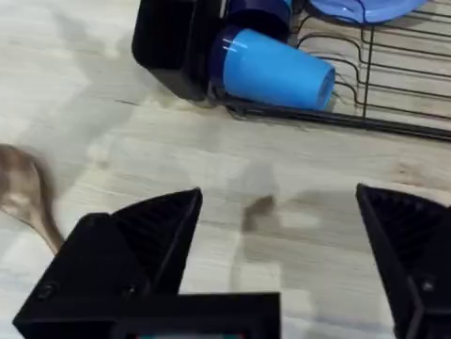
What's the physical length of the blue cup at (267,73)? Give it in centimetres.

13.3

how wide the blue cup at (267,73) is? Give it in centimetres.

6.3

